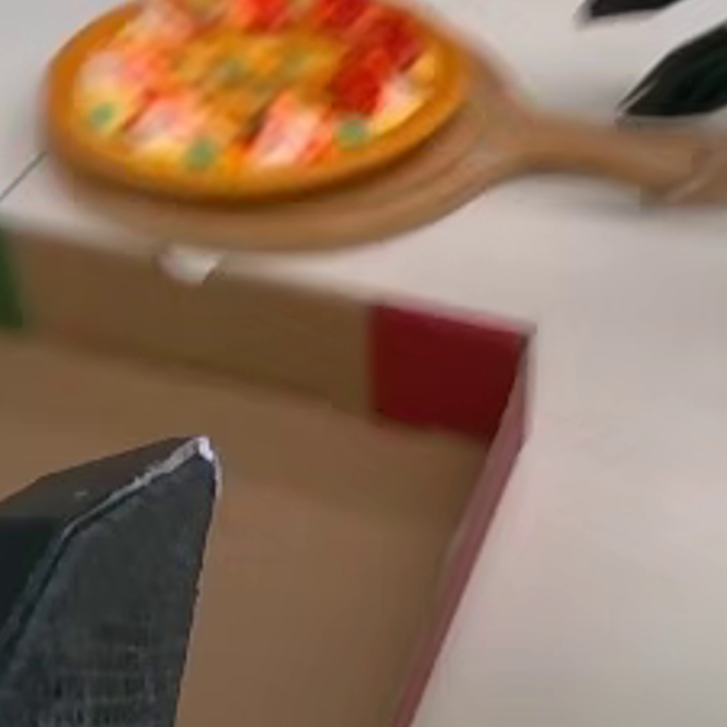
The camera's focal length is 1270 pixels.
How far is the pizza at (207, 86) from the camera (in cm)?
49.2
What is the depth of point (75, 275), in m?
0.392
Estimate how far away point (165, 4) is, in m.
0.534
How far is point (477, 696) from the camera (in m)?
0.315
